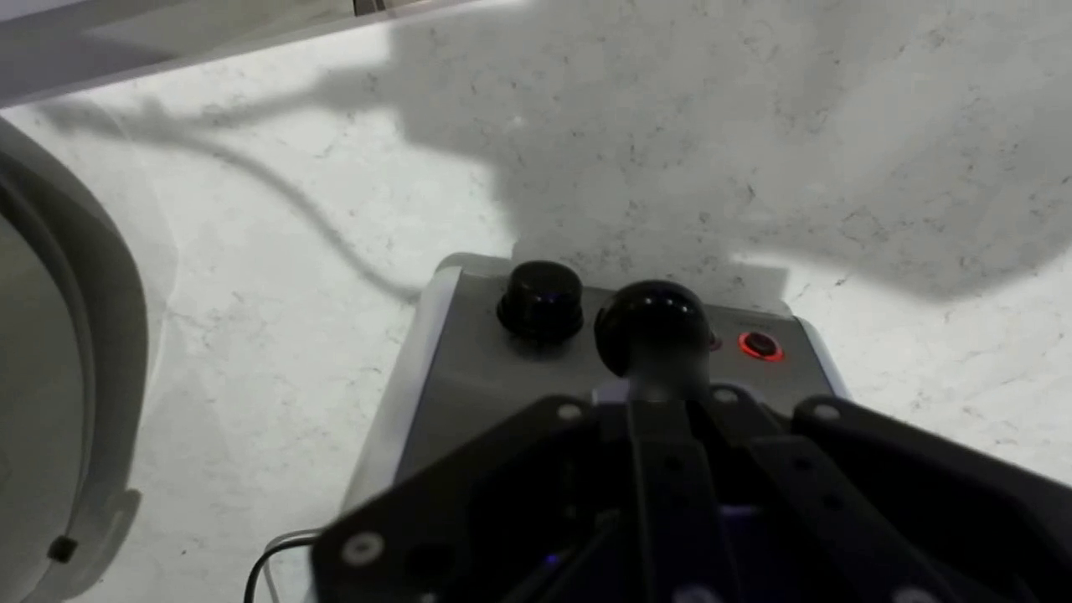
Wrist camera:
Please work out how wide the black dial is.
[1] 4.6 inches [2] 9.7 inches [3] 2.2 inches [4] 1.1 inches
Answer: [4]
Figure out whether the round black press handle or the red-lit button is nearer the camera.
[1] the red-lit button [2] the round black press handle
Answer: [2]
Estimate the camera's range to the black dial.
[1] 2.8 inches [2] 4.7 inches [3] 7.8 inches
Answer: [3]
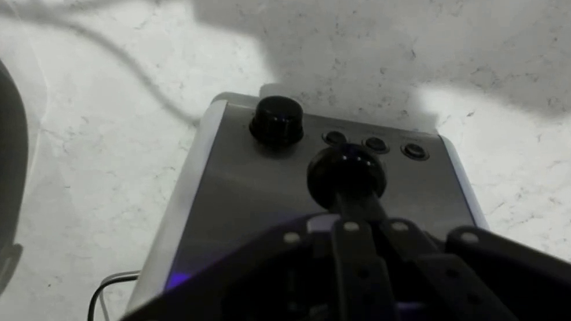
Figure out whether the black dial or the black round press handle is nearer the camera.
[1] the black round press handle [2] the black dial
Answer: [1]
